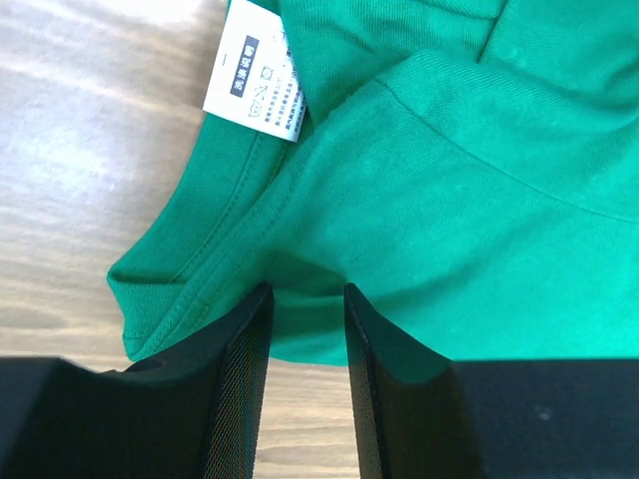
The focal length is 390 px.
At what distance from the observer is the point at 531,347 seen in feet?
0.657

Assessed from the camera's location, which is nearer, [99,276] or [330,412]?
[99,276]

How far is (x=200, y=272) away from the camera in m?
0.130

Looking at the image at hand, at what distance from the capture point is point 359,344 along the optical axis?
10.0cm

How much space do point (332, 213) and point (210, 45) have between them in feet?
0.206

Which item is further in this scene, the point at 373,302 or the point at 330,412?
the point at 330,412

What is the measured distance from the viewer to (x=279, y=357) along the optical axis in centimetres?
16.0

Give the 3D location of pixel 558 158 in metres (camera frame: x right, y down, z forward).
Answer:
(0.091, -0.033, 0.149)

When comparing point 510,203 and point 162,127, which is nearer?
point 162,127

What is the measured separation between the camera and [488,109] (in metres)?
0.132

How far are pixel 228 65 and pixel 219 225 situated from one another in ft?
0.160

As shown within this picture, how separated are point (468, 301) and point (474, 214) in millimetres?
42

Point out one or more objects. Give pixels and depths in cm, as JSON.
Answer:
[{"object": "bright green t-shirt", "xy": [449, 179], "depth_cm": 14.1}]

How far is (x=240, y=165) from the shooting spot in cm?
12.4

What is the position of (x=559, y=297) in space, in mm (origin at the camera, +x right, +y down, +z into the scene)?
(115, 26, 187)

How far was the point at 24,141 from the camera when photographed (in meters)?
0.111

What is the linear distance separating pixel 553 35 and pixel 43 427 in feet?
0.539

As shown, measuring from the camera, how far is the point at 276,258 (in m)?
0.134
